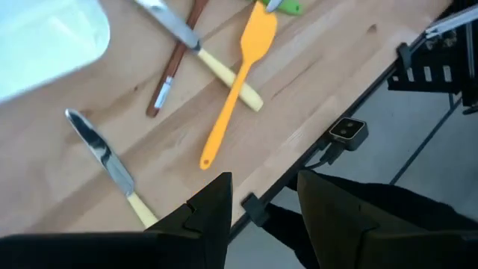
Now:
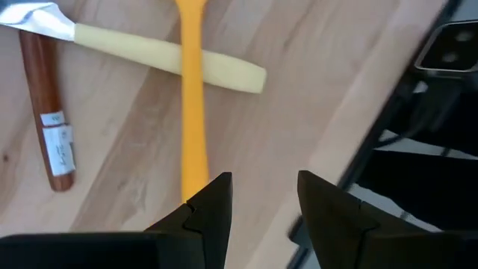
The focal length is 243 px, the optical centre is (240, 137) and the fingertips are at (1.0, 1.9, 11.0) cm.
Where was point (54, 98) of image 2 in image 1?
[175, 71]
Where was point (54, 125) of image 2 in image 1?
[168, 83]
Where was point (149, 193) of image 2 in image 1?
[185, 138]
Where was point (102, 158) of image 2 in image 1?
[175, 109]
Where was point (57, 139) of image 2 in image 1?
[166, 90]
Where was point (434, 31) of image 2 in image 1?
[341, 118]
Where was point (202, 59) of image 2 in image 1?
[242, 85]
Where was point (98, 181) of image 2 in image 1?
[167, 120]
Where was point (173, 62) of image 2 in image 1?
[230, 81]
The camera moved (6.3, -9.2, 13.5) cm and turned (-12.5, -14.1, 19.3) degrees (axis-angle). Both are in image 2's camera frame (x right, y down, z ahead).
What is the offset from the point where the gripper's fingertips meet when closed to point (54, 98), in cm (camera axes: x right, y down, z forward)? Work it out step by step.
Match in image 1: (175, 71)
Lens distortion: small
Corrected for the turn = (175, 71) rotated by (12.5, 14.1, -19.3) degrees = (205, 32)
Parallax in x = 205 - 54 = 151 px
Pixels from centre = 205 - 240 = -35 px
Depth = (focal length * move right - pixels from centre * move ahead) / parallax = (243 * 6.3 - (-35) * 13.5) / 151 = (1530.9 - (-472.5)) / 151 = 2003.4 / 151 = 13.3 cm
Right of the camera ≈ -10.4 cm
Down from the camera ≈ -2.1 cm
Offset = (right, down, depth) - fingertips = (-10.4, -2.1, 13.3) - (1.0, 1.9, 11.0) = (-11.4, -4.0, 2.3) cm
Between the fingers? no
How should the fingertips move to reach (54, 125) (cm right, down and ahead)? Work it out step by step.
Match in image 1: (168, 83)
Lens distortion: small
Corrected for the turn = (168, 83) rotated by (12.5, 14.1, -19.3) degrees = (204, 47)
Parallax in x = 204 - 54 = 150 px
Pixels from centre = 204 - 240 = -36 px
Depth = (focal length * move right - pixels from centre * move ahead) / parallax = (243 * 6.3 - (-36) * 13.5) / 150 = (1530.9 - (-486)) / 150 = 2016.9 / 150 = 13.4 cm
Right of the camera ≈ -10.4 cm
Down from the camera ≈ -0.7 cm
Offset = (right, down, depth) - fingertips = (-10.4, -0.7, 13.4) - (1.0, 1.9, 11.0) = (-11.4, -2.6, 2.4) cm
Between the fingers? no
